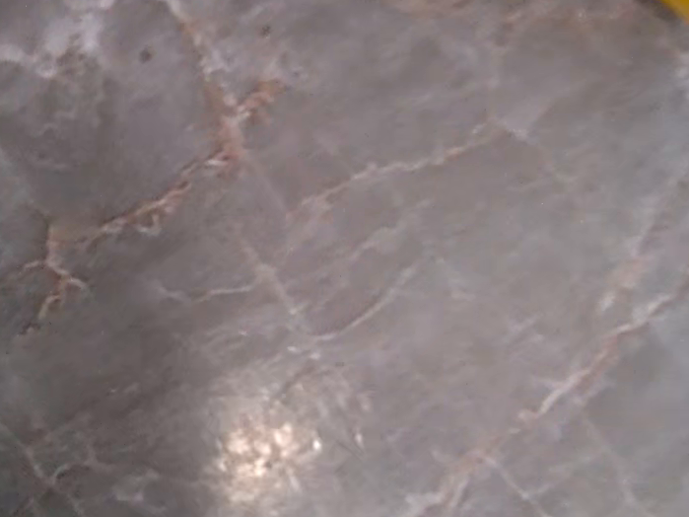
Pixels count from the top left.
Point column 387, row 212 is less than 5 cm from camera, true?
no
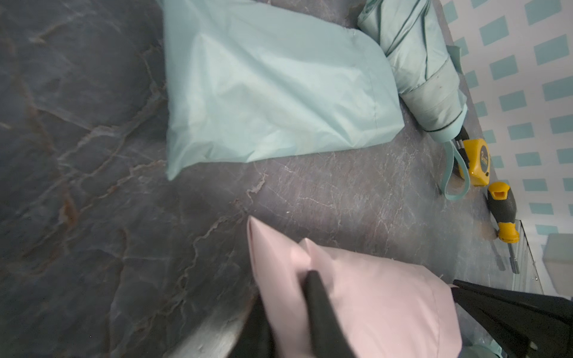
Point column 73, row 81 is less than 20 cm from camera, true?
yes
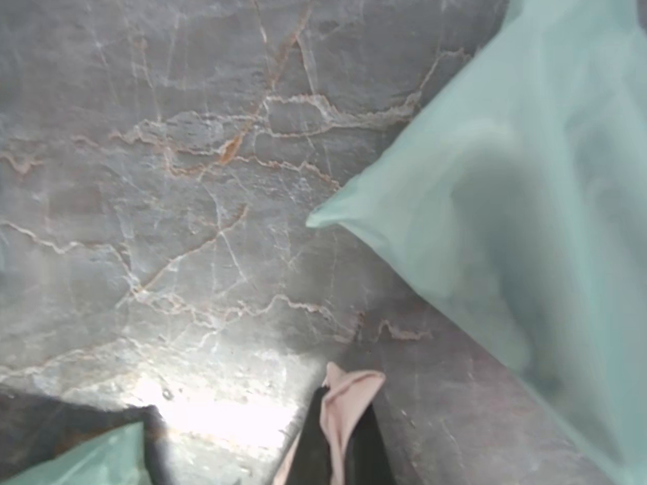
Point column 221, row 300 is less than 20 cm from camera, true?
yes
